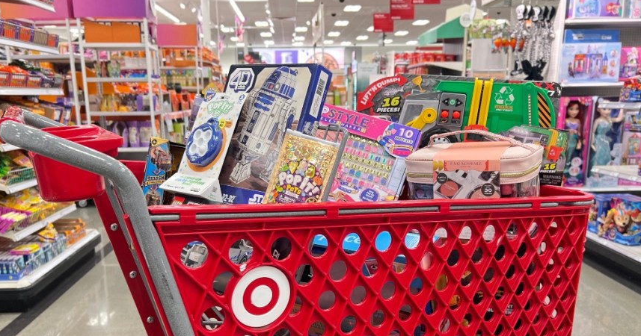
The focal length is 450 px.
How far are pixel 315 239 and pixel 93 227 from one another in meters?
3.90

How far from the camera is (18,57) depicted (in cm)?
566

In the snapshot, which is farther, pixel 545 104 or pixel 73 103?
pixel 73 103

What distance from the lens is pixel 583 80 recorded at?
4023 millimetres

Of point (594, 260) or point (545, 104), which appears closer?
point (545, 104)

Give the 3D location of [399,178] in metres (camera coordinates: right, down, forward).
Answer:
(0.22, 0.03, 1.26)

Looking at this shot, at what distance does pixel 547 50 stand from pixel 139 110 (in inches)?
170

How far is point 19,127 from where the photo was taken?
68 cm

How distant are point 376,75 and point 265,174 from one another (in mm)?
8794

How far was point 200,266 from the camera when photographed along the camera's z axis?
87 cm

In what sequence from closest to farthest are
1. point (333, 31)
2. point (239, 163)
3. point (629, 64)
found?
point (239, 163), point (629, 64), point (333, 31)

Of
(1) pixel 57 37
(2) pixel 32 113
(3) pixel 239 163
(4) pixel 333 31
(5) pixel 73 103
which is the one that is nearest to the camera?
(2) pixel 32 113

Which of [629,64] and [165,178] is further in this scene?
[629,64]

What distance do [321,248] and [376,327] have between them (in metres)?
0.27

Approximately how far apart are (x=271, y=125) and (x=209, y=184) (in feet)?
0.81

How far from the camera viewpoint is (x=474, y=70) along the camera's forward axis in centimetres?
496

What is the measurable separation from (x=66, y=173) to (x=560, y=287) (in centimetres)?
118

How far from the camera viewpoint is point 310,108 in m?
1.30

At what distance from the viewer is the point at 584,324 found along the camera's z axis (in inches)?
101

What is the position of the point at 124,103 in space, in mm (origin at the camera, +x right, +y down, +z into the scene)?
(-2341, -772, 5293)

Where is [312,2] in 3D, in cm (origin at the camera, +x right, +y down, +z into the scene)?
(-26, -519, 1403)

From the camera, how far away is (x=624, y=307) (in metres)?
2.79

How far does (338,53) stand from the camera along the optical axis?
76.4 feet
